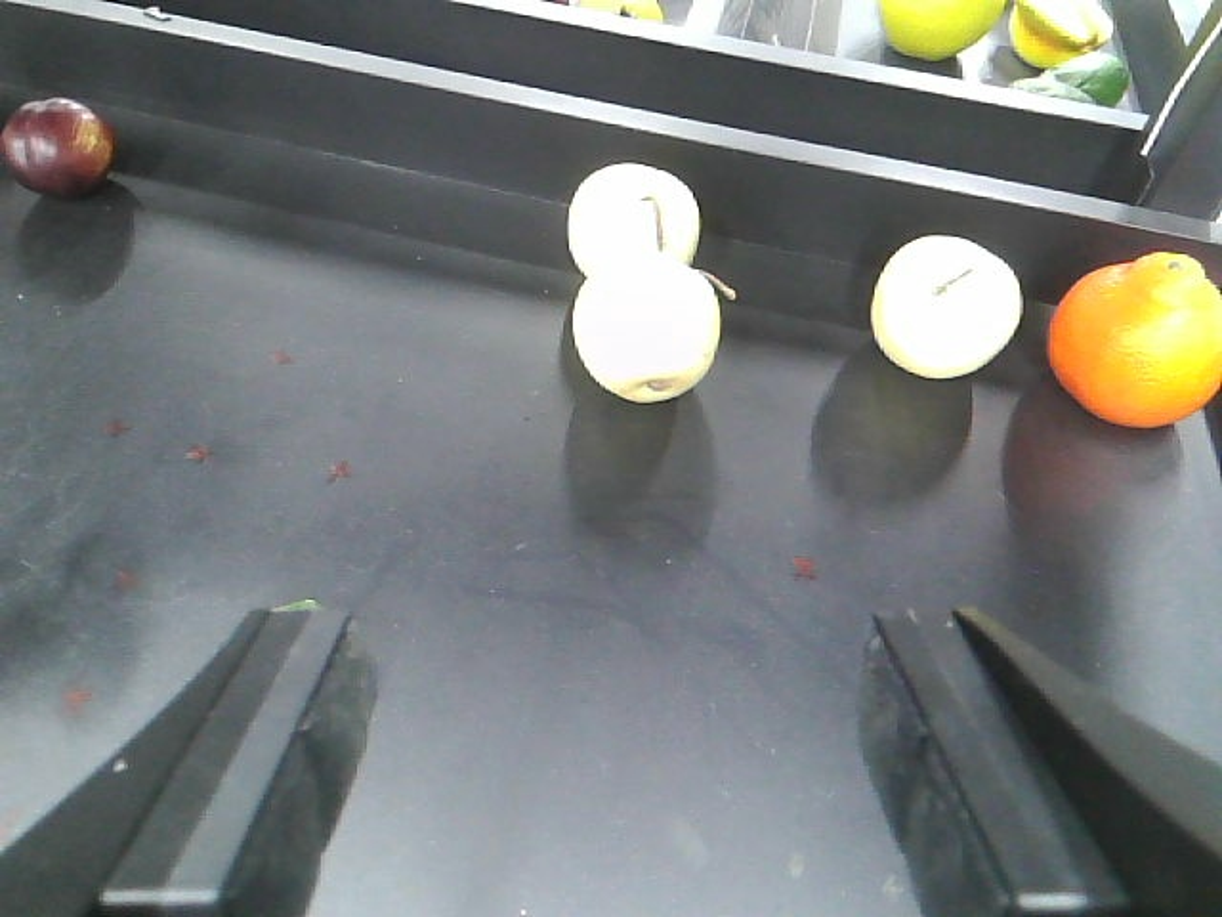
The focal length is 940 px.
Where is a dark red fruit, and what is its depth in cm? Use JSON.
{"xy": [58, 148], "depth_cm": 59.1}
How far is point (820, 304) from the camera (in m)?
0.62
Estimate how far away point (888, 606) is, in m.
0.47
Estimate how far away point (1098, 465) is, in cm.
54.3
